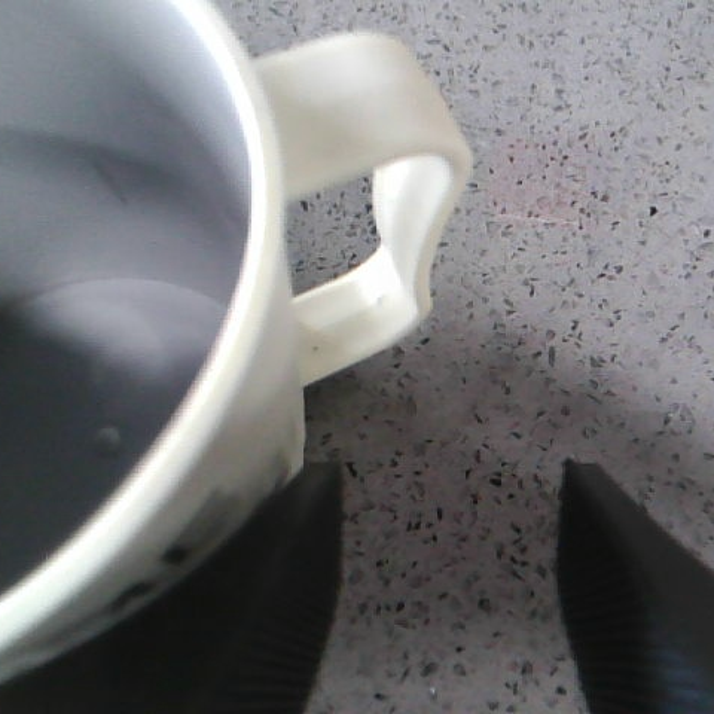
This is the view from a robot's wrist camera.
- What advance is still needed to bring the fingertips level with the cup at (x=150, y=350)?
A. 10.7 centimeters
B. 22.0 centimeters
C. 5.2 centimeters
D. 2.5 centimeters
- C
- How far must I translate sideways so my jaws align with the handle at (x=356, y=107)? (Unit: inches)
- 0.6 inches left
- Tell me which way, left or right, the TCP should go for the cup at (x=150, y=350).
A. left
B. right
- A
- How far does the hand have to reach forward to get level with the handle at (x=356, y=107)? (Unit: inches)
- 0.3 inches
